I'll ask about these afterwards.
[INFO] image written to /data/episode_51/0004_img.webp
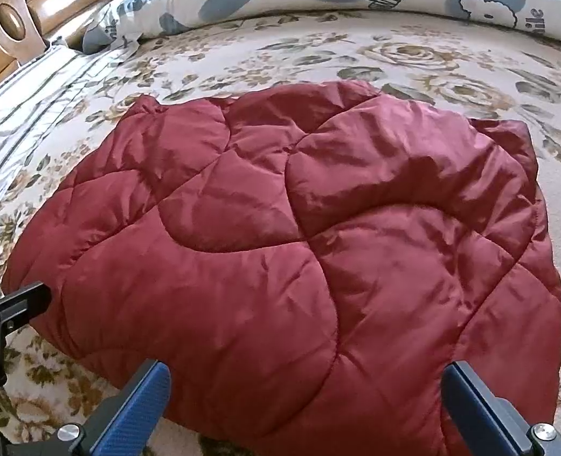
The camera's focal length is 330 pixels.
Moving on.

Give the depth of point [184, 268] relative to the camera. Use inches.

7.6

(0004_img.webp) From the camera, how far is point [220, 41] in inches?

29.3

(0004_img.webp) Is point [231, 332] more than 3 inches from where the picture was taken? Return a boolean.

true

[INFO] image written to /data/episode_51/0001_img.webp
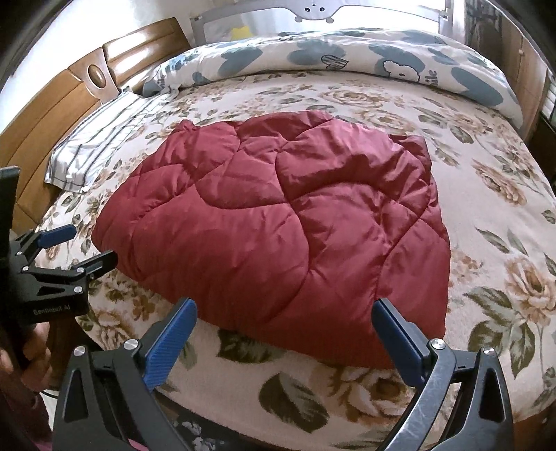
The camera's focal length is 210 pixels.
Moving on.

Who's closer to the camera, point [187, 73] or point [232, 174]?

point [232, 174]

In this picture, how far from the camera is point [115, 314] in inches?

10.0

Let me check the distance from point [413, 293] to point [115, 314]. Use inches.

15.9

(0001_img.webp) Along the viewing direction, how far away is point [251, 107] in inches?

21.3

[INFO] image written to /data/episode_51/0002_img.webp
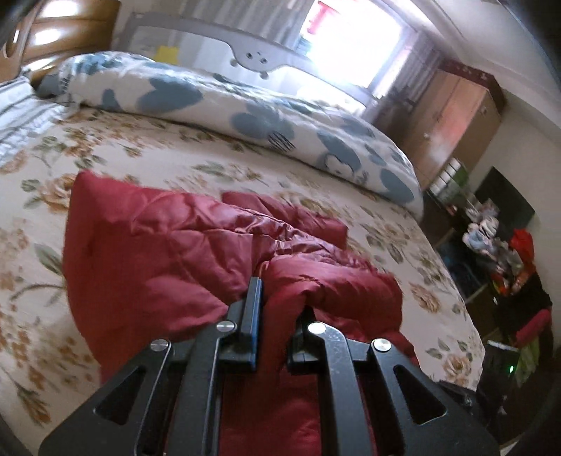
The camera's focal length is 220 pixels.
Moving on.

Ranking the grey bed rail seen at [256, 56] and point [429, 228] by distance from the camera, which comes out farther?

point [429, 228]

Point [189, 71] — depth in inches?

27.8

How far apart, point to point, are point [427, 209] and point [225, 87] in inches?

78.8

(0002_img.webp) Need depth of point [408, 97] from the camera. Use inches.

66.5

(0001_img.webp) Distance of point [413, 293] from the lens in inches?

6.0

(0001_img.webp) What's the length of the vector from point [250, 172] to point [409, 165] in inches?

7.6

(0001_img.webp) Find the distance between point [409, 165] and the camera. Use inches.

8.8

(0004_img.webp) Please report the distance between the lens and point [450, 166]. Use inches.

8.2

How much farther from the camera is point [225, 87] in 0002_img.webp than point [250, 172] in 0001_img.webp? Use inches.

17.9

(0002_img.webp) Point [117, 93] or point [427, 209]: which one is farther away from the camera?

point [427, 209]

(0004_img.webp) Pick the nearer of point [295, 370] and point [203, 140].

point [295, 370]

